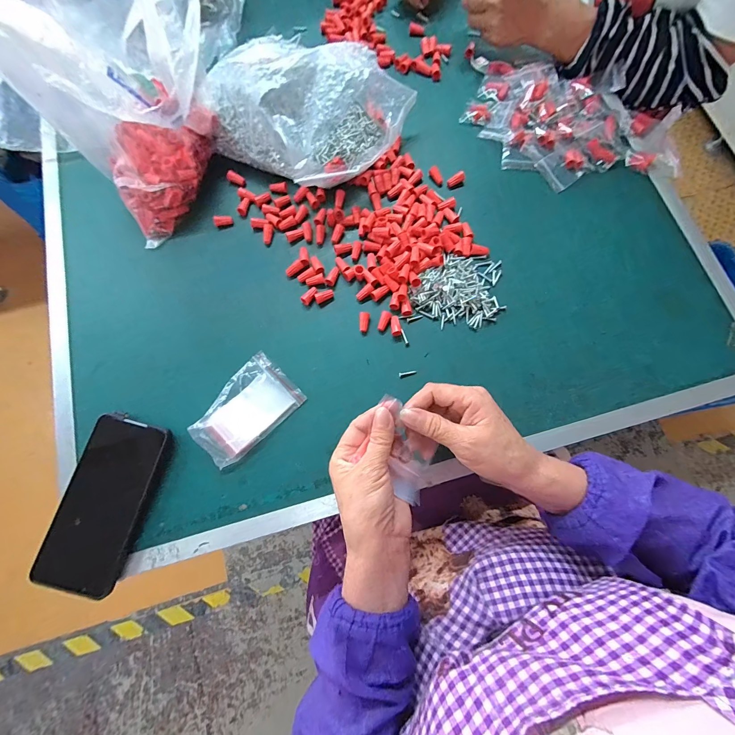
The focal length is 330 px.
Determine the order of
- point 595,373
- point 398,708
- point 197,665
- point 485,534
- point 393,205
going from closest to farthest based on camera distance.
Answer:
point 398,708
point 485,534
point 595,373
point 393,205
point 197,665

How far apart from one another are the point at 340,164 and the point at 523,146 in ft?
0.817

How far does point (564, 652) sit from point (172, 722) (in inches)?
55.96

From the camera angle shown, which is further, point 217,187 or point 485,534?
point 217,187

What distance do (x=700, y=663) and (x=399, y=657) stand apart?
7.21 inches

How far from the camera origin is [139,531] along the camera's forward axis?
337mm

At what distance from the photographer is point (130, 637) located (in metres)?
1.060

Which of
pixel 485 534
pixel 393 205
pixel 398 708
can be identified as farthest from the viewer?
pixel 393 205

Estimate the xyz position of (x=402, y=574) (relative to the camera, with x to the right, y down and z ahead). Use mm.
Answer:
(29, 171, 271)

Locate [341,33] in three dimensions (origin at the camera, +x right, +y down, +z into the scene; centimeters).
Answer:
(-3.9, -50.5, 49.4)

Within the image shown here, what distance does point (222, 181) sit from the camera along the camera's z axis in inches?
17.37

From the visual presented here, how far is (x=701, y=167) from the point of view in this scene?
4.831 ft

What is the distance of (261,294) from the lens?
406 millimetres

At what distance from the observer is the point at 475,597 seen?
28.0 cm

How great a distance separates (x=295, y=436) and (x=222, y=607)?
107.6 cm

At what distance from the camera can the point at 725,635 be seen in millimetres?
175

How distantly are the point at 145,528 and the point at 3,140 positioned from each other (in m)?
0.523

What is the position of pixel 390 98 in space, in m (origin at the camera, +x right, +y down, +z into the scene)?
(0.029, -0.335, 0.407)

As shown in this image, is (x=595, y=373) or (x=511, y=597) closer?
(x=511, y=597)

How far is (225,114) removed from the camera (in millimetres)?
395

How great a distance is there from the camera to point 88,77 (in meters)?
0.237

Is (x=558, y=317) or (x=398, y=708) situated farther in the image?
(x=558, y=317)

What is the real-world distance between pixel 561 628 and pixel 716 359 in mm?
362
